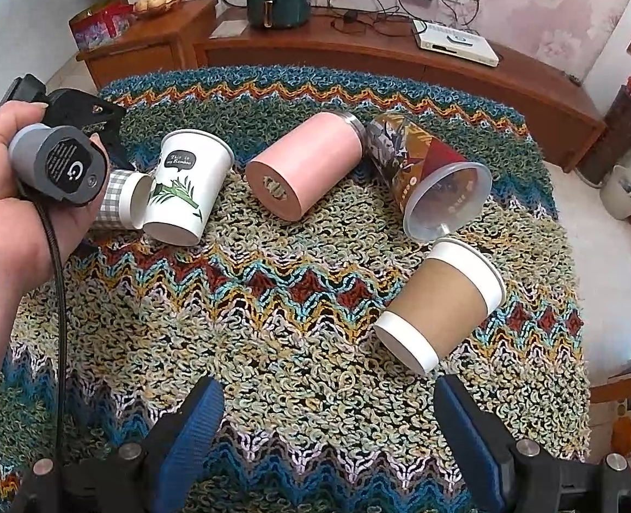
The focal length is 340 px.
How far is the woven cloth at x=270, y=342 from where the picture was taken in centimetres? Number only.
=> 25.1
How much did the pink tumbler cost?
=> I can't tell its price from a photo.
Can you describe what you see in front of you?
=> Several cups and a tumbler sit on a colorful zigzag-patterned woven cover, with a hand holding a device on the left, gripper jaws at the bottom and a low wooden cabinet behind.
The wooden cabinet at x=379, y=53 or the point at x=186, y=187, farther from camera?
=> wooden cabinet
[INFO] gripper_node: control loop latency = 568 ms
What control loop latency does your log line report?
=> 568 ms
How far is the brown paper cup at x=440, y=309 from where the picture was taken in centimetres? Number only.
=> 20.9
Estimate how far from the lens the pink tumbler at x=302, y=174 is. [centimetres] Number only.
=> 26.1
